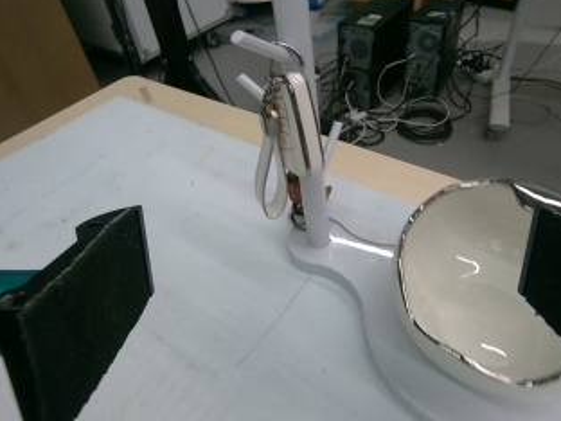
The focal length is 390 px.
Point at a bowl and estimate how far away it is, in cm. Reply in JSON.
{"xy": [473, 326], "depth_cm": 27.0}
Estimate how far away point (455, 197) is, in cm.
26.0
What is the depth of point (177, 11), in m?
1.357
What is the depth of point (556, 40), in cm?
197.1
